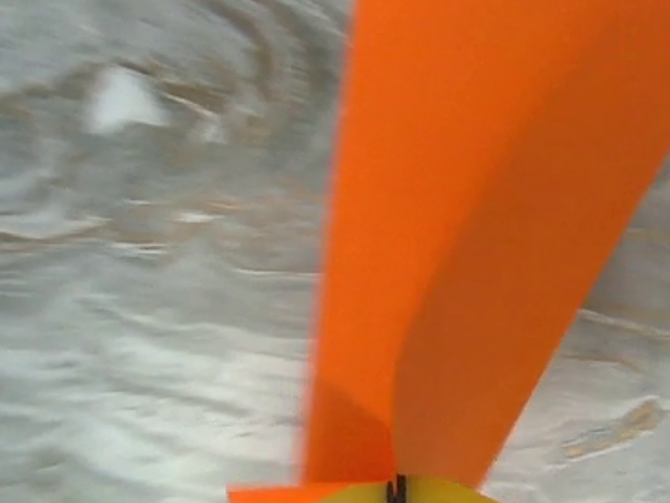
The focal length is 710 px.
Prompt: So which is further, the point at 536,294 or the point at 170,354?
Response: The point at 170,354.

Prompt: Which has the lower depth value, the point at 86,11 or the point at 497,432?
Response: The point at 497,432.

Prompt: Roughly how far is the point at 86,11 from the point at 283,22 in the actual scene? Use m.
Response: ~0.057 m.

Prompt: Camera distance of the point at 450,248? Use m.
Response: ~0.171 m.

